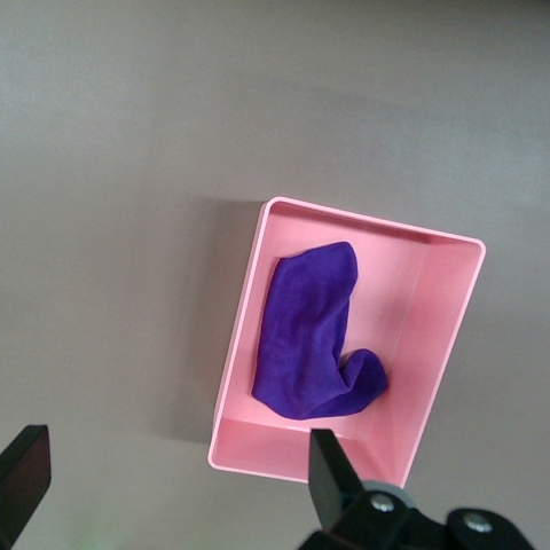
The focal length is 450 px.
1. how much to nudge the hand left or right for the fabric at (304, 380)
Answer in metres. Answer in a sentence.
Laterally, the fabric at (304, 380) lies away from the gripper tips by 0.131 metres right.
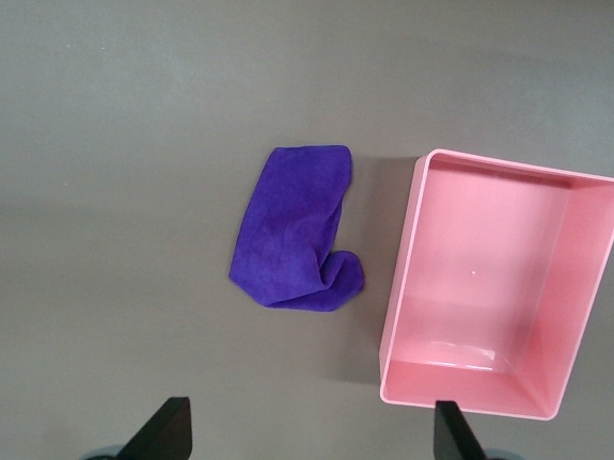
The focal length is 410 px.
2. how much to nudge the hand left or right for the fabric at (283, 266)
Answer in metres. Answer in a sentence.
Laterally, the fabric at (283, 266) lies away from the gripper tips by 0.068 metres left.
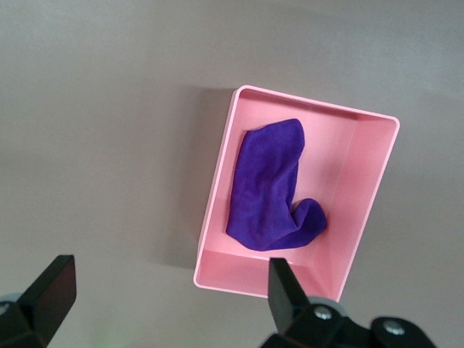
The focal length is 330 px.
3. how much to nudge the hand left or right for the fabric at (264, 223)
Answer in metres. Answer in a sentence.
Laterally, the fabric at (264, 223) lies away from the gripper tips by 0.131 metres right.
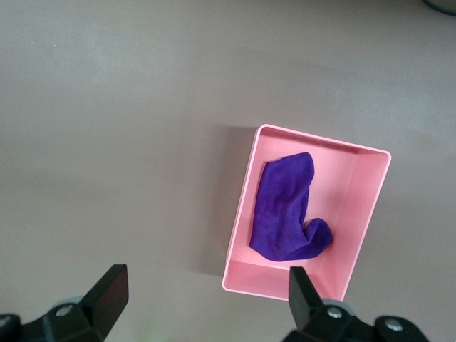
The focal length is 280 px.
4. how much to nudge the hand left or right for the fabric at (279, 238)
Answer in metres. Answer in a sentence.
Laterally, the fabric at (279, 238) lies away from the gripper tips by 0.120 metres right.
